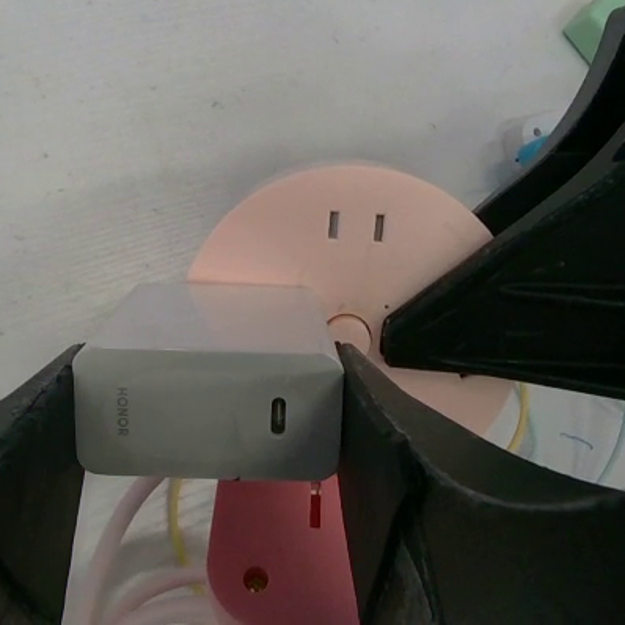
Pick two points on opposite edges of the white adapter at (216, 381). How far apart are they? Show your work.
Actual span ≈ 5.3 cm
Endpoints: (74, 377), (340, 385)
Span in pixels = √((340 - 74)² + (385 - 377)²) = 266 px
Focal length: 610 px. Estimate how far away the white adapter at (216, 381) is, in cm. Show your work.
Distance from the camera = focal length · actual span / span in pixels = 610 · 5.3 / 266 = 12.2 cm
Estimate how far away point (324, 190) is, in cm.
17.2
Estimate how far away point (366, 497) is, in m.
0.104
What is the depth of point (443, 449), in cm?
8.5
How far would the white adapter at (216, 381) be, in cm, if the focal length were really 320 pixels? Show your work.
Distance from the camera = focal length · actual span / span in pixels = 320 · 5.3 / 266 = 6.4 cm
